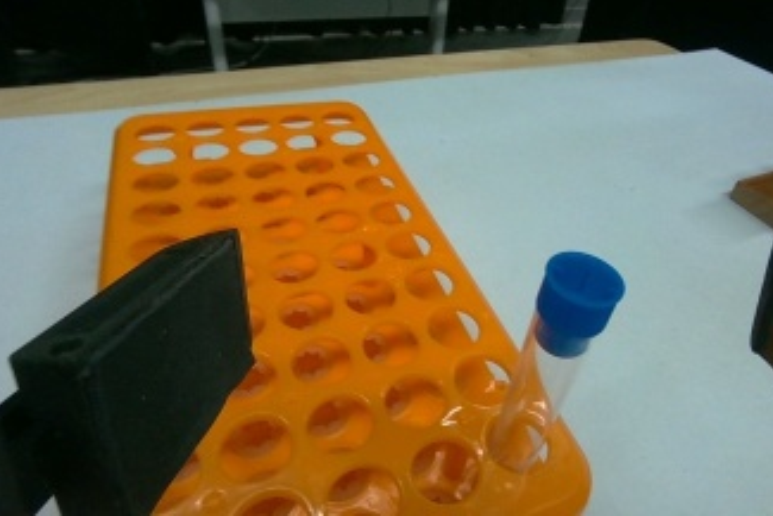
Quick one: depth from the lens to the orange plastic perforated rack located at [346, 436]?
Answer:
It's roughly 14.5 centimetres from the lens.
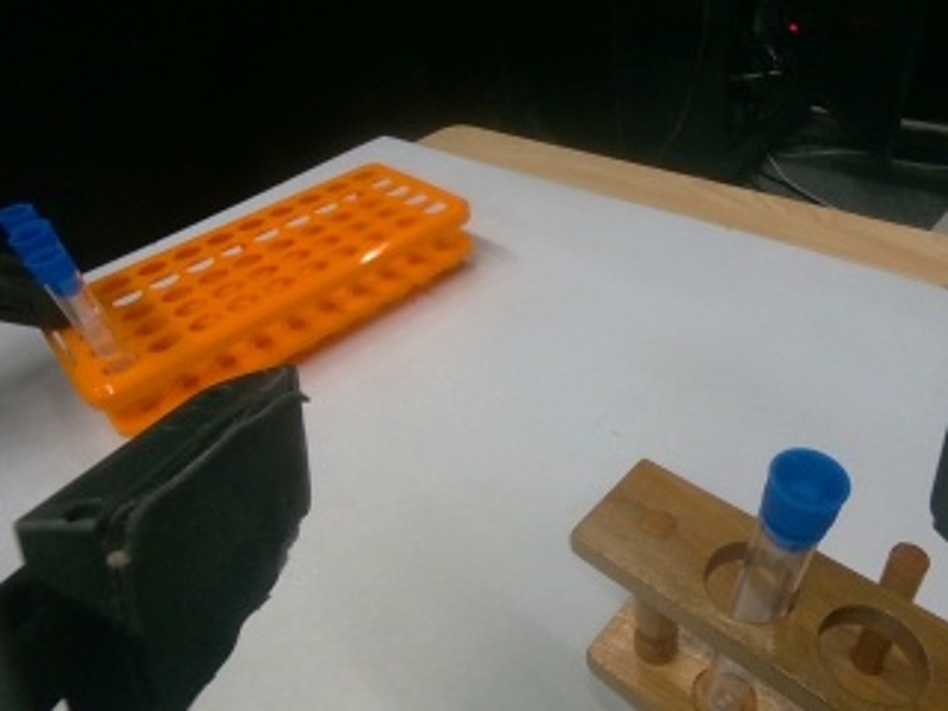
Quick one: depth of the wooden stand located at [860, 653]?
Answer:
It's roughly 20.1 centimetres from the lens.
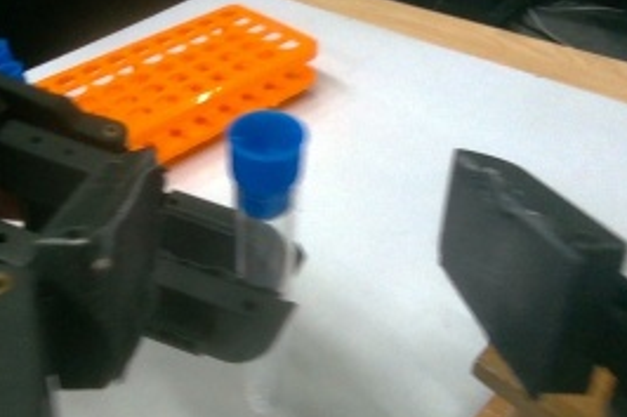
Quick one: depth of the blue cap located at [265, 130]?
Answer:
It's roughly 10.5 centimetres from the lens.
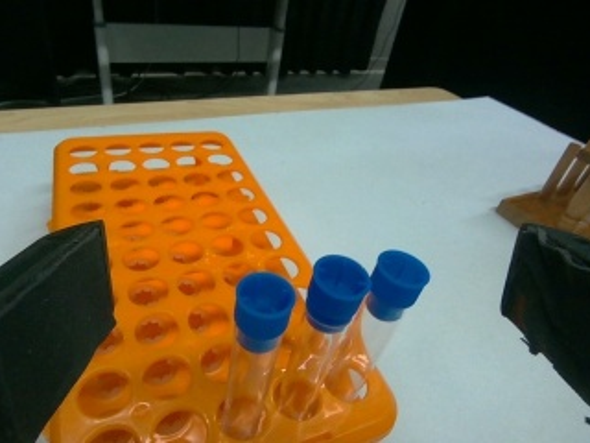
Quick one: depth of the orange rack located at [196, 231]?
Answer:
It's roughly 22.4 centimetres from the lens.
